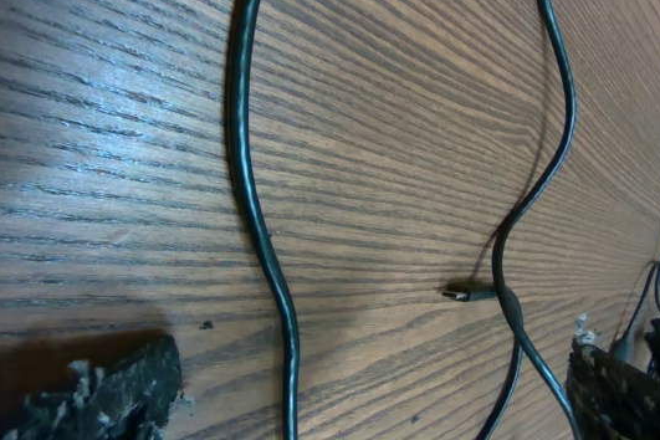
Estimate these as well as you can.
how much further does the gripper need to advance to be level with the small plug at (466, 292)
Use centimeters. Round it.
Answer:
~7 centimeters
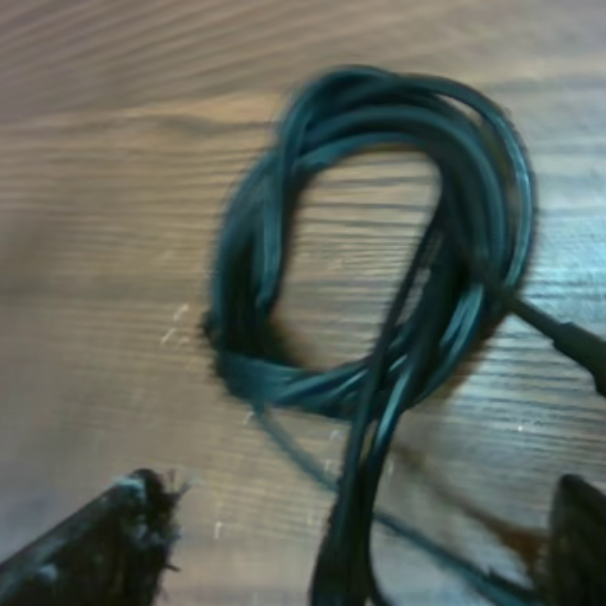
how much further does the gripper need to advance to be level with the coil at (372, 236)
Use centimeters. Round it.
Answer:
~11 centimeters
